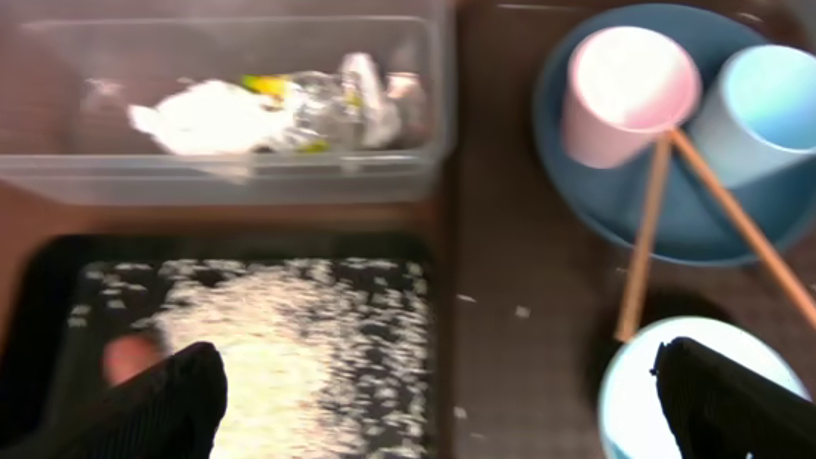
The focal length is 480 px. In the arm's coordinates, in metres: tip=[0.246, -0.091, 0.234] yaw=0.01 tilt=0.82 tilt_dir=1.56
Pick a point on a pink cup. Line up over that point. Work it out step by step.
Pink cup: pixel (633, 94)
Spot straight below the gripper: (429, 375)
Gap right in the image ≈ 0.136 m
Gap up in the image ≈ 0.179 m
Image right, in the arm's axes = (cos(yaw), sin(yaw)) = (cos(0.01), sin(0.01)) = (1.000, 0.010)
Image up, in the arm's axes = (-sin(yaw), cos(yaw)) = (-0.010, 1.000)
Move = gap right * image right + gap up * image up = 0.136 * (1.000, 0.010) + 0.179 * (-0.010, 1.000) = (0.134, 0.180) m
Goal = tip + move = (0.246, -0.091) + (0.134, 0.180) = (0.380, 0.089) m
Distance to move = sqrt(0.134^2 + 0.180^2) = 0.224 m
Lined up before moving (within 0.02 m)? 0.224 >= 0.02, so no
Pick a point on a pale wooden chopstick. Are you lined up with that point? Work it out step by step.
Pale wooden chopstick: pixel (787, 279)
Spot straight below the gripper: (429, 375)
Gap right in the image ≈ 0.209 m
Gap up in the image ≈ 0.053 m
Image right, in the arm's axes = (cos(yaw), sin(yaw)) = (cos(0.01), sin(0.01)) = (1.000, 0.010)
Image up, in the arm's axes = (-sin(yaw), cos(yaw)) = (-0.010, 1.000)
Move = gap right * image right + gap up * image up = 0.209 * (1.000, 0.010) + 0.053 * (-0.010, 1.000) = (0.208, 0.055) m
Goal = tip + move = (0.246, -0.091) + (0.208, 0.055) = (0.454, -0.036) m
Distance to move = sqrt(0.208^2 + 0.055^2) = 0.215 m
Lined up (within 0.02 m)? 0.215 >= 0.02, so no
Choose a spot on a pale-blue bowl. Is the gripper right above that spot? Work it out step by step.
Pale-blue bowl: pixel (784, 200)
Spot straight below the gripper: (429, 375)
Gap right in the image ≈ 0.242 m
Gap up in the image ≈ 0.113 m
Image right, in the arm's axes = (cos(yaw), sin(yaw)) = (cos(0.01), sin(0.01)) = (1.000, 0.010)
Image up, in the arm's axes = (-sin(yaw), cos(yaw)) = (-0.010, 1.000)
Move = gap right * image right + gap up * image up = 0.242 * (1.000, 0.010) + 0.113 * (-0.010, 1.000) = (0.241, 0.115) m
Goal = tip + move = (0.246, -0.091) + (0.241, 0.115) = (0.487, 0.024) m
Distance to move = sqrt(0.241^2 + 0.115^2) = 0.267 m
Lined up (within 0.02 m)? 0.267 >= 0.02, so no
